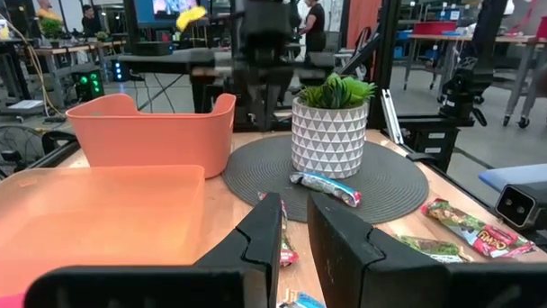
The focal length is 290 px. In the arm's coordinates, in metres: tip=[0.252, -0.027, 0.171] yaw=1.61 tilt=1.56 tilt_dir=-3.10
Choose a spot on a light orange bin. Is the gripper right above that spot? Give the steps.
Light orange bin: pixel (128, 137)
Where the gripper would land: below the image
Gap right in the image: about -0.232 m
Gap up in the image: about 0.348 m
Image right, in the arm's axes = (cos(yaw), sin(yaw)) = (cos(1.61), sin(1.61)) = (-0.039, 0.999)
Image up, in the arm's axes = (-sin(yaw), cos(yaw)) = (-0.999, -0.039)
Move = gap right * image right + gap up * image up = -0.232 * (-0.039, 0.999) + 0.348 * (-0.999, -0.039) = (-0.339, -0.245) m
New position = tip + move = (0.252, -0.027) + (-0.339, -0.245) = (-0.087, -0.272) m
Distance to move = sqrt((-0.339)^2 + (-0.245)^2) = 0.418 m
Lined up (within 0.02 m)? 0.418 >= 0.02, so no
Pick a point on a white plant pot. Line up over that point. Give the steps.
White plant pot: pixel (329, 131)
Where the gripper would land: below the image
Gap right in the image: about 0.097 m
Gap up in the image: about 0.370 m
Image right, in the arm's axes = (cos(yaw), sin(yaw)) = (cos(1.61), sin(1.61)) = (-0.039, 0.999)
Image up, in the arm's axes = (-sin(yaw), cos(yaw)) = (-0.999, -0.039)
Move = gap right * image right + gap up * image up = 0.097 * (-0.039, 0.999) + 0.370 * (-0.999, -0.039) = (-0.373, 0.082) m
New position = tip + move = (0.252, -0.027) + (-0.373, 0.082) = (-0.121, 0.055) m
Distance to move = sqrt((-0.373)^2 + 0.082^2) = 0.382 m
Lined up before moving (within 0.02 m)? 0.382 >= 0.02, so no
